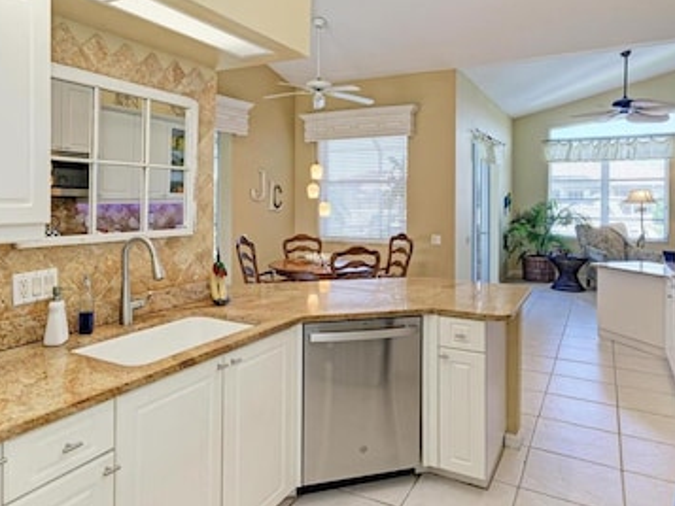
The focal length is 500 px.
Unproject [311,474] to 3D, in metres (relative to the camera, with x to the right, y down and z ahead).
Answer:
(-0.14, 1.06, 2.54)

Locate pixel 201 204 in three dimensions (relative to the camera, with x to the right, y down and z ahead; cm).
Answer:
(-78, -28, 276)

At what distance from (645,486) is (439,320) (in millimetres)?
1393

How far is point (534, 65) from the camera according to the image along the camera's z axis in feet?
20.5

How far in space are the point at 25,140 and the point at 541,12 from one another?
425 cm

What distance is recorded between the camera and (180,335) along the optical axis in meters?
2.31

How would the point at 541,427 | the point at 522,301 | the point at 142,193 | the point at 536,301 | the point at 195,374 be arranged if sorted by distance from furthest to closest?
the point at 536,301 → the point at 541,427 → the point at 522,301 → the point at 142,193 → the point at 195,374

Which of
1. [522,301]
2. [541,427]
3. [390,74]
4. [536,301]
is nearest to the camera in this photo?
[522,301]

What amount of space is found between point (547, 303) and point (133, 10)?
23.5 feet

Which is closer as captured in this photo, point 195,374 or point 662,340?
point 195,374

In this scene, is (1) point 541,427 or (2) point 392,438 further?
(1) point 541,427

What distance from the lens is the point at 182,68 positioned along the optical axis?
2.51 m

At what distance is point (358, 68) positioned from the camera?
5.76m

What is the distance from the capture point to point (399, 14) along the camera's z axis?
173 inches

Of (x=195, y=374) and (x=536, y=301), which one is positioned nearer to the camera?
(x=195, y=374)

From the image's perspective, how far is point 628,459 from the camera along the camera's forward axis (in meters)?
3.09

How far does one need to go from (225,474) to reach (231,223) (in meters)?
3.90

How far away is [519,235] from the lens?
9374 mm

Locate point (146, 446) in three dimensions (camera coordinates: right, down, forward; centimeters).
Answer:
(-62, 62, 166)

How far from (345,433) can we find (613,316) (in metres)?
4.11

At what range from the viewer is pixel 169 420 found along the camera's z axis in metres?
1.74

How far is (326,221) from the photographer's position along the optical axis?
6.60 meters

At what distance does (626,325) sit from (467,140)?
269 centimetres
